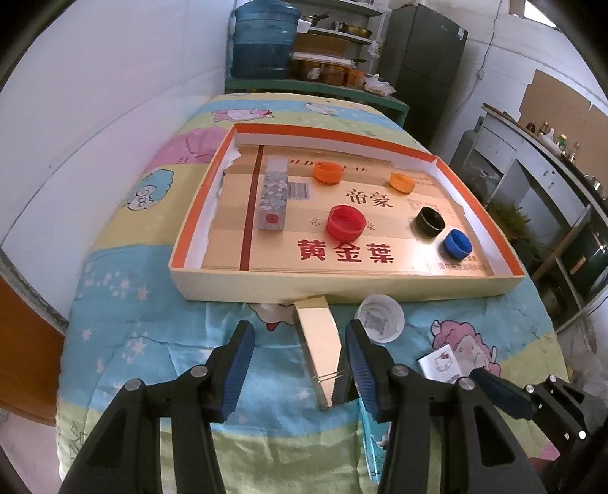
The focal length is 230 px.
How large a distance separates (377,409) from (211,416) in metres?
0.06

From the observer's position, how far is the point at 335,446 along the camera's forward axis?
93 millimetres

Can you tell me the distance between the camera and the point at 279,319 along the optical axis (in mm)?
135

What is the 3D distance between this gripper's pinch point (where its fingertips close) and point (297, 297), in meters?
0.02

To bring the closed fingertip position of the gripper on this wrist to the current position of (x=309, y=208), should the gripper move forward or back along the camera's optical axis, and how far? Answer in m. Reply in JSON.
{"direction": "forward", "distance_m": 0.066}

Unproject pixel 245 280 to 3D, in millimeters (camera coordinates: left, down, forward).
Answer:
(28, 8, 116)

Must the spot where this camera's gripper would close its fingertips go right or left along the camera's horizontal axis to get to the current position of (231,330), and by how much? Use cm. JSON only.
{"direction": "left", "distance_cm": 3.9}

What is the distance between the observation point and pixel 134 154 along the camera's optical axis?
0.20m

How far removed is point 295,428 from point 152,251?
153 millimetres

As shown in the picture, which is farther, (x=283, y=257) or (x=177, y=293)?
(x=283, y=257)

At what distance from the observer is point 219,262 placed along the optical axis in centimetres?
15.4

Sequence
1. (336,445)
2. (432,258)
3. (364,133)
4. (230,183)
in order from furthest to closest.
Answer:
(364,133) > (230,183) > (432,258) > (336,445)

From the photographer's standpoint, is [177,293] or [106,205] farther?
[106,205]

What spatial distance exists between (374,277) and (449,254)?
126mm

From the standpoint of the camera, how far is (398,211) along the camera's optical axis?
214 millimetres

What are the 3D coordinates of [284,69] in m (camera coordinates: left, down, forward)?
(0.069, -0.803, 0.704)

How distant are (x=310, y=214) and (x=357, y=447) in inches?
6.79

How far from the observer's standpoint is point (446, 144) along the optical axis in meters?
1.73

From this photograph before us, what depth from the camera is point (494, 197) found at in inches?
37.53

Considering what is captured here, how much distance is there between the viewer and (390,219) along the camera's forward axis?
0.673 feet

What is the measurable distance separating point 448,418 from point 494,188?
161.0 cm

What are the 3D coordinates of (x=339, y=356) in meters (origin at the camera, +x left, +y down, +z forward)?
(-0.019, 0.046, 0.111)

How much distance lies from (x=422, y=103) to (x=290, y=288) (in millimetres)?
2286

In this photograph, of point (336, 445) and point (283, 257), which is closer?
point (336, 445)

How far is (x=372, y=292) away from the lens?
0.14 meters

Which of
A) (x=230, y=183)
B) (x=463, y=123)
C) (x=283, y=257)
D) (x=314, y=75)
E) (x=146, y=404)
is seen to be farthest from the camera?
(x=463, y=123)

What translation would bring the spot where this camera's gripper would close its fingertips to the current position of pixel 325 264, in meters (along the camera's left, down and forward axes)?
(-0.017, -0.036, 0.034)
